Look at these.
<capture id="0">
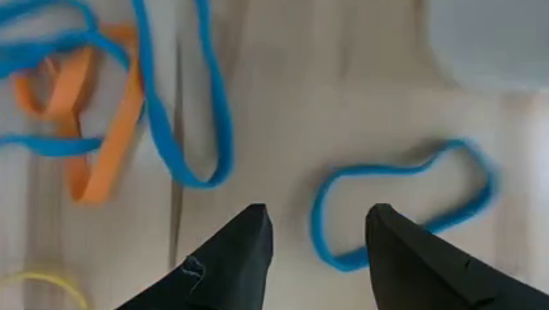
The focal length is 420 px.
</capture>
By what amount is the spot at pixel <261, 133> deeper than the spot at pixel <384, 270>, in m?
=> around 0.052 m
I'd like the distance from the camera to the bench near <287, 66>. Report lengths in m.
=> around 0.143 m
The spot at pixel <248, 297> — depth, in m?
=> around 0.076 m
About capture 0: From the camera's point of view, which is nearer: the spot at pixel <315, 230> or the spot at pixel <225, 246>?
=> the spot at pixel <225, 246>
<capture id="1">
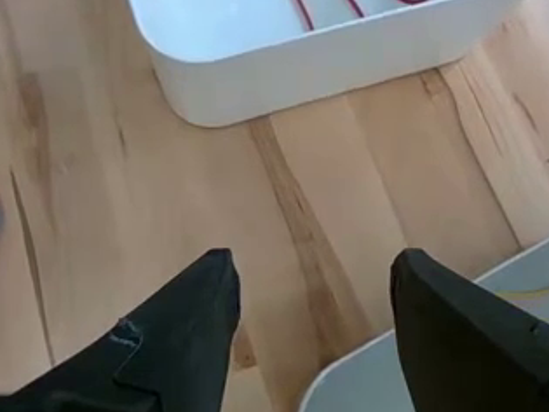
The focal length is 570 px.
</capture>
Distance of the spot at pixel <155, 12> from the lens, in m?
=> around 0.303 m
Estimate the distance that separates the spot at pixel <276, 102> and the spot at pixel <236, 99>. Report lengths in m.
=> around 0.029 m
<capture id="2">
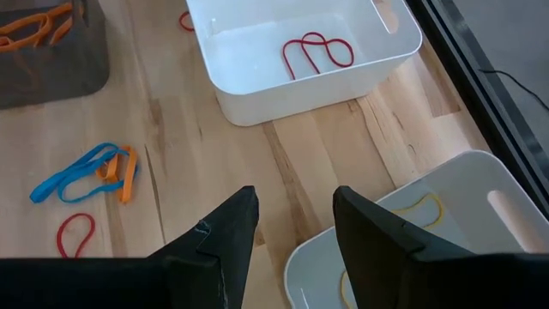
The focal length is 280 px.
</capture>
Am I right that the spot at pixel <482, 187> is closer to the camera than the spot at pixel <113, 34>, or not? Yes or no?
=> yes
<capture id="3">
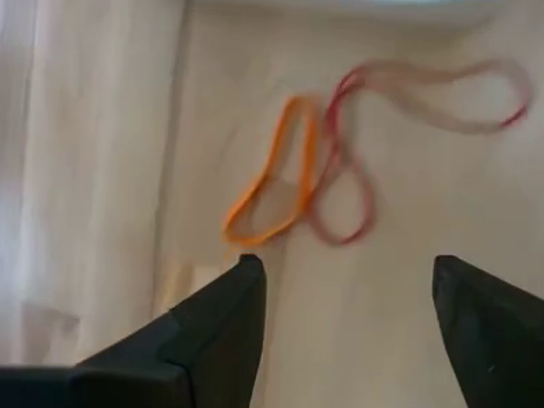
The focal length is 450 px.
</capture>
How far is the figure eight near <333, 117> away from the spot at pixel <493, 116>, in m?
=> around 0.069 m
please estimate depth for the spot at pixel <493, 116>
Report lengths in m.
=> around 0.183 m
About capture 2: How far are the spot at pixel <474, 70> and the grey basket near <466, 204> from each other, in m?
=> around 0.170 m
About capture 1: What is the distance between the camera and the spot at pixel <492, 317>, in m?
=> around 0.078 m
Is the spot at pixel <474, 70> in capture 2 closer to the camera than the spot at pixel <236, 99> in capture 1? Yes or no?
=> no
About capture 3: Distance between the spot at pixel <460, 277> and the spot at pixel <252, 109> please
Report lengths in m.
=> around 0.147 m
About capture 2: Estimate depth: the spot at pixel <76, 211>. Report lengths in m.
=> around 0.252 m
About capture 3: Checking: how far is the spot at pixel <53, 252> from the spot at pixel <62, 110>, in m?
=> around 0.079 m
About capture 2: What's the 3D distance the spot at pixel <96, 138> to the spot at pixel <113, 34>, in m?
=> around 0.127 m
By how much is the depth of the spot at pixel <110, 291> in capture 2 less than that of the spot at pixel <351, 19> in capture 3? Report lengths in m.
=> 0.159 m
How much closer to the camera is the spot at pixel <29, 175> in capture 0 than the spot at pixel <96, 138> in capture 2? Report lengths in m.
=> 0.144 m
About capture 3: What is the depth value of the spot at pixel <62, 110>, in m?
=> around 0.243 m
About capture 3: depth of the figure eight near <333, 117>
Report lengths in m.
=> around 0.202 m
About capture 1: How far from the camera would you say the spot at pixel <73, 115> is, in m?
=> around 0.288 m
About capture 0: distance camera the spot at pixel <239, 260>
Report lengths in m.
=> around 0.074 m
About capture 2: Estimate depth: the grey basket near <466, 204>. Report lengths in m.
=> around 0.258 m
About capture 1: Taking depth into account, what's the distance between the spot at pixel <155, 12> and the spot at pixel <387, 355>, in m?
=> around 0.212 m
